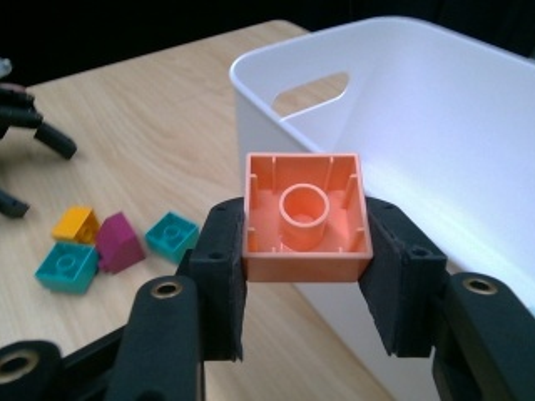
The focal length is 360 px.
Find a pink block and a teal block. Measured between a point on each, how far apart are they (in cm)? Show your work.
Pink block: at (117, 246), depth ≈ 27.4 cm
Teal block: at (67, 271), depth ≈ 27.0 cm
Offset in the image plane ≈ 4.0 cm
Depth offset = 27.4 − 27.0 = 0.4 cm
Distance = √(offset in the image plane² + depth offset²) = √(4.0² + 0.4²) = 4.0 cm
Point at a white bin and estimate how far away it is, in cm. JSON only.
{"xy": [485, 136], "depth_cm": 28.0}
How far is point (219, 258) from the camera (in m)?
0.073
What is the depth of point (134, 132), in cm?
42.4
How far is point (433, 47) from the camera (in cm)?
28.6
